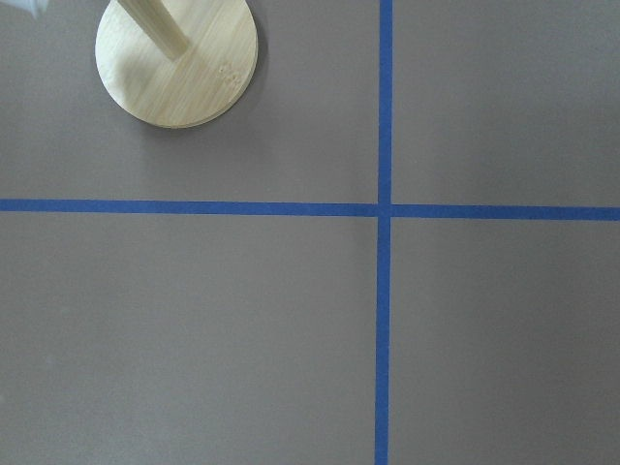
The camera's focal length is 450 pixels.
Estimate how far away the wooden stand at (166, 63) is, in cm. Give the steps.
True span ≈ 12.6 cm
Edge pixels: (97, 63), (255, 63)
Span in the image = 255 - 97 = 158 px
Distance = focal length · true span / span in the image = 450 · 12.6 / 158 = 35.9 cm
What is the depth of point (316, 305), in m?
0.350
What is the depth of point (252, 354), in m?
0.352
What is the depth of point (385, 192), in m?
0.349
